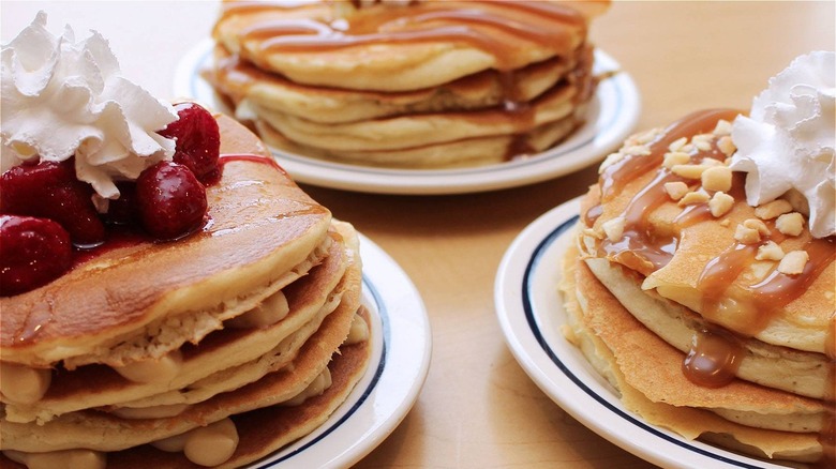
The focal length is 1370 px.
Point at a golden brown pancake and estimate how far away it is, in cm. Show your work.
Position in the image: (376, 101)
Endpoints: (222, 91), (576, 65)
Apparent size = sqrt((576 - 222)^2 + (91 - 65)^2) = 355 px
True size: about 16.1 cm
Depth = focal length * true size / apparent size = 1370 * 16.1 / 355 = 62.1 cm
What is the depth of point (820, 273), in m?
0.451
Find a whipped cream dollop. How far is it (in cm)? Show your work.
Position in the image: (793, 139)
Endpoints: (797, 58), (810, 231)
Apparent size = sqrt((810 - 797)^2 + (231 - 58)^2) = 173 px
True size: about 6.1 cm
Depth = focal length * true size / apparent size = 1370 * 6.1 / 173 = 48.3 cm
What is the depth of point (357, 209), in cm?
62.7
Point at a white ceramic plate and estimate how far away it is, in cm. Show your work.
Position in the image: (453, 181)
Endpoints: (177, 94), (621, 142)
Apparent size = sqrt((621 - 177)^2 + (142 - 94)^2) = 447 px
True size: about 20.4 cm
Depth = focal length * true size / apparent size = 1370 * 20.4 / 447 = 62.5 cm
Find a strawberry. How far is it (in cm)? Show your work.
Position in the image: (196, 141)
Endpoints: (182, 103), (210, 183)
Apparent size = sqrt((210 - 182)^2 + (183 - 103)^2) = 85 px
True size: about 2.8 cm
Depth = focal length * true size / apparent size = 1370 * 2.8 / 85 = 45.1 cm
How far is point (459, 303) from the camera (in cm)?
55.7
